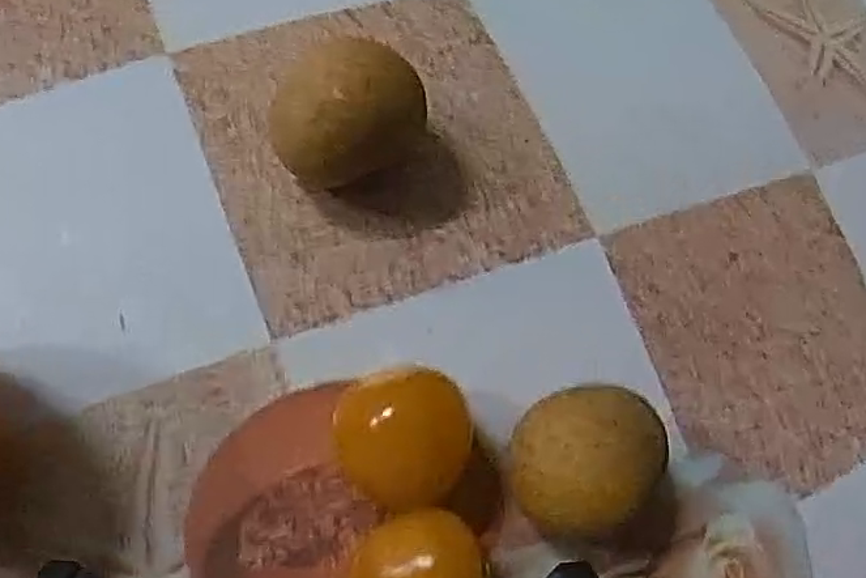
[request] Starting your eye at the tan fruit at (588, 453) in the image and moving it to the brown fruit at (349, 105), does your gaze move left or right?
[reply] left
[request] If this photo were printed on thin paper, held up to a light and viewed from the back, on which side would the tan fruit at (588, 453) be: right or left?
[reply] left
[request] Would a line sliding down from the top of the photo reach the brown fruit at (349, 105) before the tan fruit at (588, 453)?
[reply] yes
